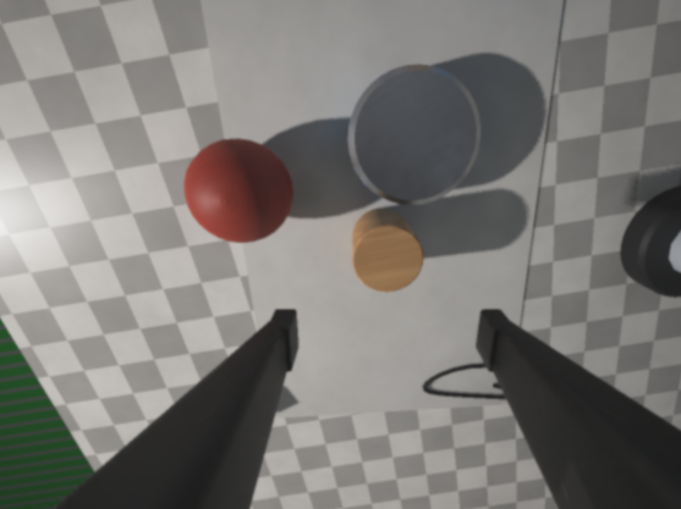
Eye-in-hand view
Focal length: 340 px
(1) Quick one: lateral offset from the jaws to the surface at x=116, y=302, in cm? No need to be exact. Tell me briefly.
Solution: 22 centimetres left, approximately.
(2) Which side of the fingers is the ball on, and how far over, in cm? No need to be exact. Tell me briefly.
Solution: It comes to 8 centimetres left.
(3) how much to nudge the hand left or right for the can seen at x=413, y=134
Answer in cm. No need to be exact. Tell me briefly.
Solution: Estimate: 2 centimetres right.
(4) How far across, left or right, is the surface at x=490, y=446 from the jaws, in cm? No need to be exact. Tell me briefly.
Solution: About 12 centimetres right, I think.
